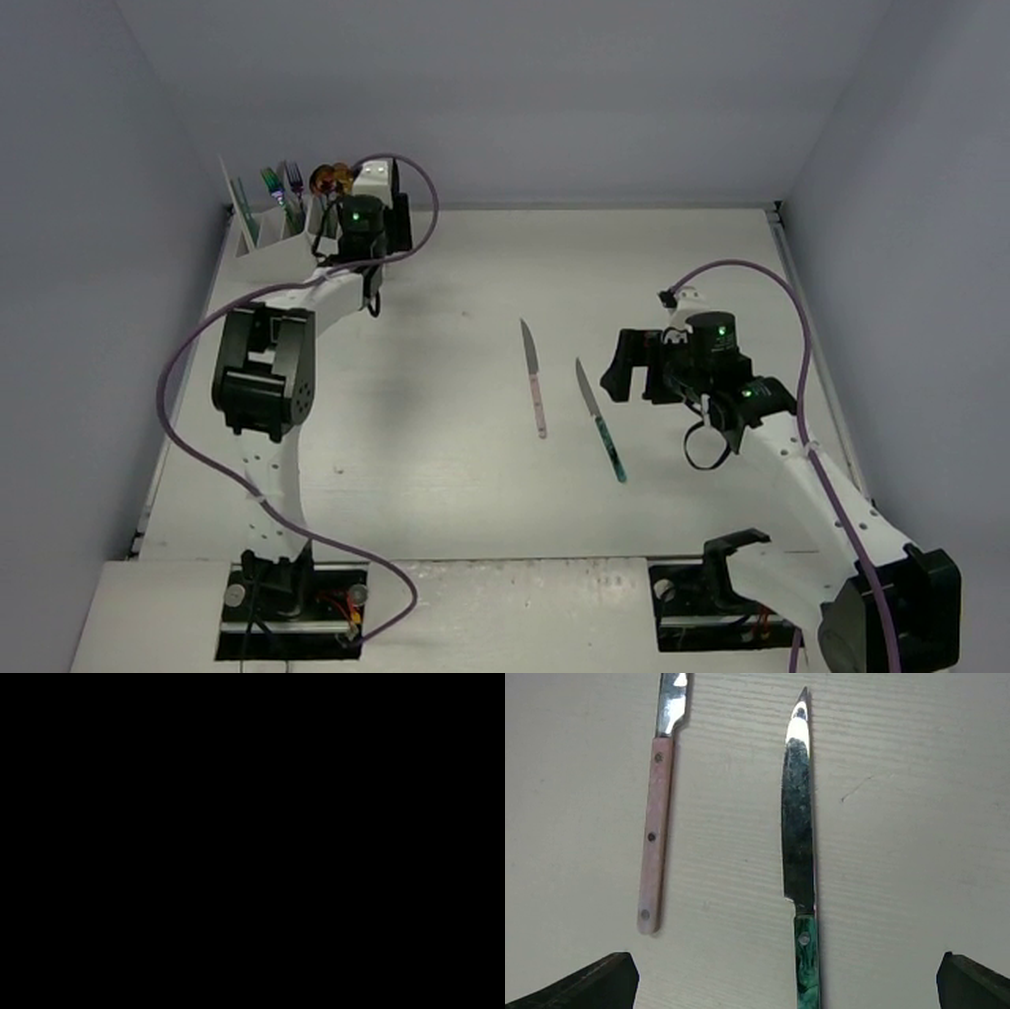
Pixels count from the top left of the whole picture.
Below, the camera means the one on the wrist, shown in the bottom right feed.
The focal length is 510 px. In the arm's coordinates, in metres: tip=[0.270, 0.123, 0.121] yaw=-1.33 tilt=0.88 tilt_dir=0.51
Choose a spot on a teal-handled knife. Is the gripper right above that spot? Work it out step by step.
Teal-handled knife: pixel (804, 960)
Where the gripper would land: (861, 929)
Gap right in the picture ~ -0.030 m
Gap up in the picture ~ -0.015 m
Picture right, in the arm's axes = (cos(yaw), sin(yaw)) = (cos(-1.33), sin(-1.33)) = (0.238, -0.971)
Picture up, in the arm's axes = (-sin(yaw), cos(yaw)) = (0.971, 0.238)
Move = gap right * picture right + gap up * picture up = -0.030 * (0.238, -0.971) + (-0.015) * (0.971, 0.238) = (-0.022, 0.026) m
New position = tip + move = (0.270, 0.123) + (-0.022, 0.026) = (0.248, 0.149) m
Distance to move = sqrt((-0.022)**2 + 0.026**2) = 0.034 m
Lined up (within 0.02 m)? 0.034 >= 0.02, so no
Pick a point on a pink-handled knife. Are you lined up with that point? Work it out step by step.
Pink-handled knife: pixel (660, 805)
Where the gripper would land: (861, 929)
Gap right in the picture ~ -0.116 m
Gap up in the picture ~ 0.071 m
Picture right, in the arm's axes = (cos(yaw), sin(yaw)) = (cos(-1.33), sin(-1.33)) = (0.238, -0.971)
Picture up, in the arm's axes = (-sin(yaw), cos(yaw)) = (0.971, 0.238)
Move = gap right * picture right + gap up * picture up = -0.116 * (0.238, -0.971) + 0.071 * (0.971, 0.238) = (0.041, 0.130) m
New position = tip + move = (0.270, 0.123) + (0.041, 0.130) = (0.311, 0.253) m
Distance to move = sqrt(0.041**2 + 0.130**2) = 0.136 m
Lined up (within 0.02 m)? 0.136 >= 0.02, so no
